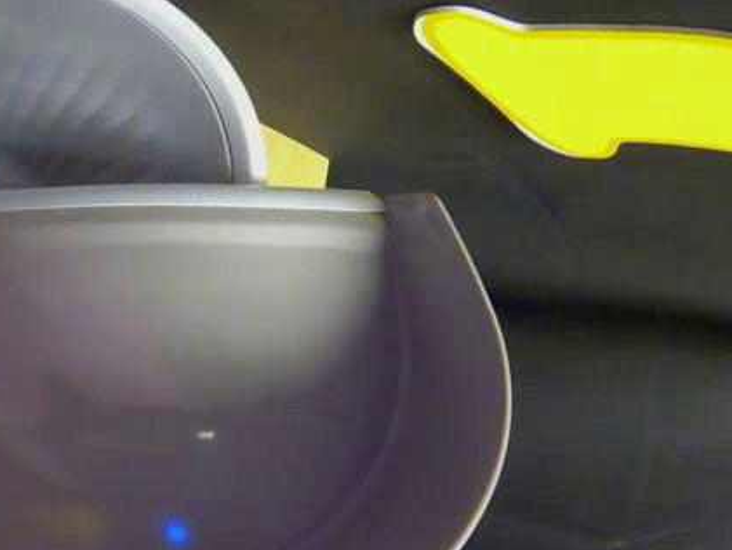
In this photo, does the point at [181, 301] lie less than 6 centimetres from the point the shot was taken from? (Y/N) N
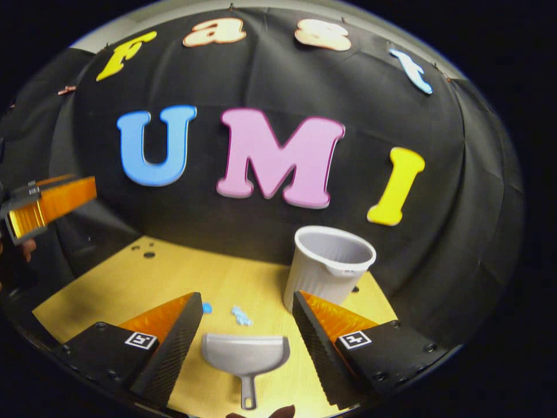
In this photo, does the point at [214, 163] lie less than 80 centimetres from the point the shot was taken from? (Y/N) Y
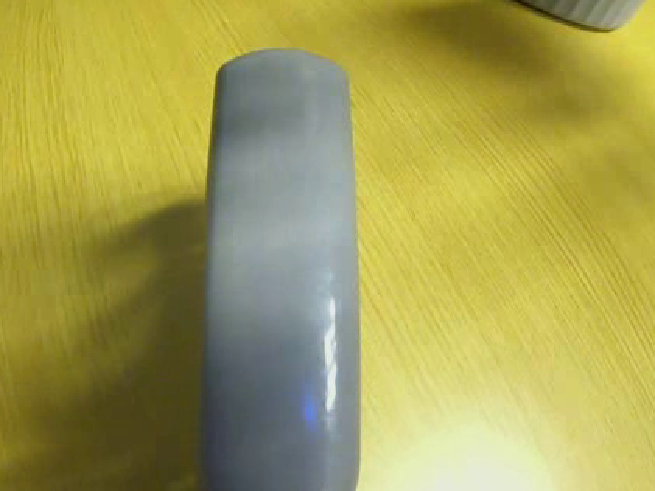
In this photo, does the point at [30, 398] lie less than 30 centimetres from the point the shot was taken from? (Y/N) Y
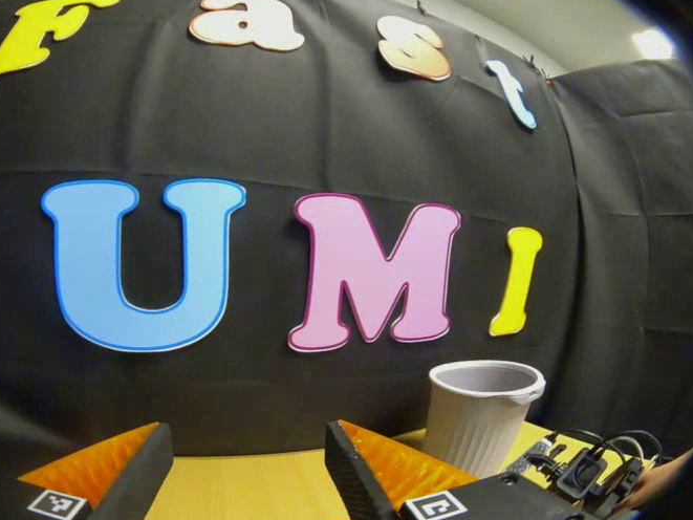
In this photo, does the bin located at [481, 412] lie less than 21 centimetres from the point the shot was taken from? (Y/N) N
